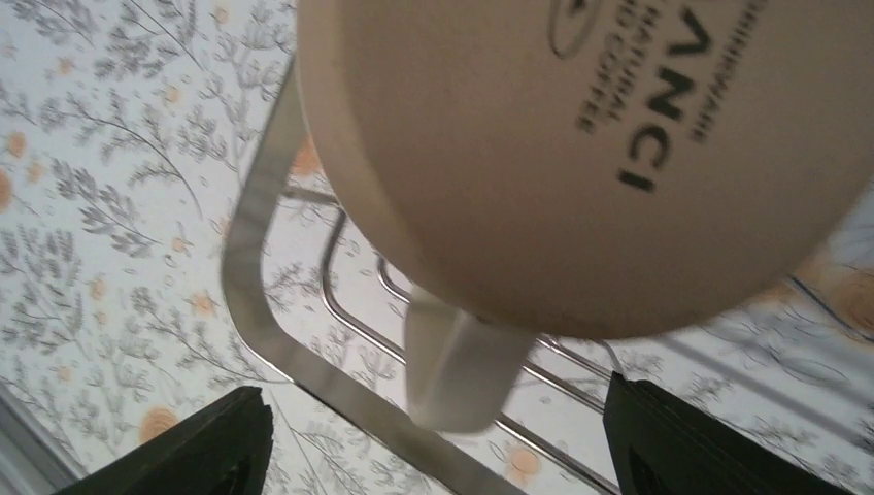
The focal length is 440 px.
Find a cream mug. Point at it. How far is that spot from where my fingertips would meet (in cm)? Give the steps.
Where the fingertips would meet: at (447, 409), depth: about 9.5 cm
Cream mug: at (596, 157), depth: about 6.0 cm
Forward = object depth - fingertip depth = 6.0 - 9.5 = -3.5 cm
Right of the fingertips: about 2.0 cm
Down from the fingertips: about -4.7 cm
Distance = sqrt(forward^2 + right^2 + down^2) = sqrt((-3.5)^2 + 2.0^2 + (-4.7)^2) = 6.2 cm
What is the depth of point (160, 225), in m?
0.266
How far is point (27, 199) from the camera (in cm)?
30.6
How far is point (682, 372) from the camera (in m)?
0.177
